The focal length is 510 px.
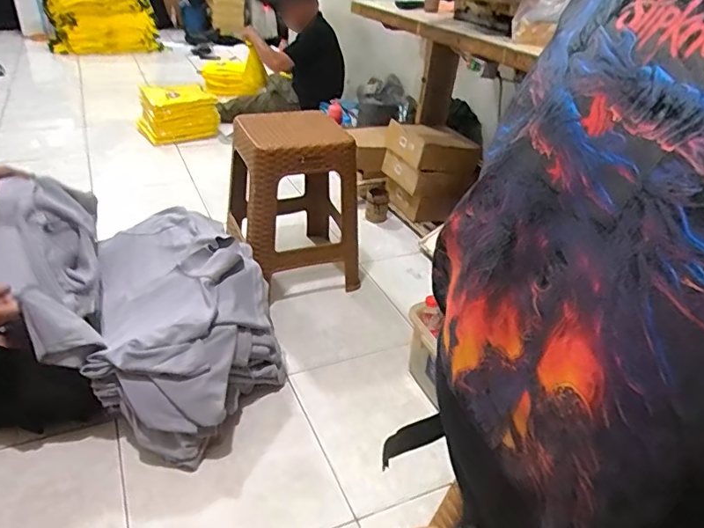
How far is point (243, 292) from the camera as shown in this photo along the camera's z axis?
44.67 inches

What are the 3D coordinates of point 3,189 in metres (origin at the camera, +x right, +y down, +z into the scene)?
(-0.938, -0.199, 1.327)

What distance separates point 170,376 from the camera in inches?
39.34

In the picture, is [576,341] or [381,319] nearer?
[576,341]

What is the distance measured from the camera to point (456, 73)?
6.482 ft

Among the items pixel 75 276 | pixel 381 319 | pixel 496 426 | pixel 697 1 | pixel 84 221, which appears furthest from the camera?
pixel 381 319

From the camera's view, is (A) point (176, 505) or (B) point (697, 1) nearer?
(B) point (697, 1)

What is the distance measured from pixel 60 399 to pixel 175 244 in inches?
17.30

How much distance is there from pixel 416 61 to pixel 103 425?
2153mm

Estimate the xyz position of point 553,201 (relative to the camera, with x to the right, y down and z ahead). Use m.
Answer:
(0.099, -0.031, 0.260)

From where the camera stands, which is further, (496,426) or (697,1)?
(496,426)

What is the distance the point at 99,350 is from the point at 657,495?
1006 mm

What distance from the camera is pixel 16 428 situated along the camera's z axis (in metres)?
1.10

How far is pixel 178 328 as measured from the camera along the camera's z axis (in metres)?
1.05

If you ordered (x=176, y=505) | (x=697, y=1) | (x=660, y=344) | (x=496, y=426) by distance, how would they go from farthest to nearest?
(x=176, y=505) → (x=496, y=426) → (x=697, y=1) → (x=660, y=344)

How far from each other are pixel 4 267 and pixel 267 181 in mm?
659

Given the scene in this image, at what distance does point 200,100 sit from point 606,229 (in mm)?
2738

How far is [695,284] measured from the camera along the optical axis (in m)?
0.20

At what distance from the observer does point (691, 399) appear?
0.20m

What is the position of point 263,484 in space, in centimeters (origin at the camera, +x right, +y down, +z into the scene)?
(-17.8, 44.1, 101.8)

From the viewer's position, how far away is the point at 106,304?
4.097 feet

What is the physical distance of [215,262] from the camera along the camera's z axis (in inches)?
45.59

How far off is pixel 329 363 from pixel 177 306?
16.48 inches
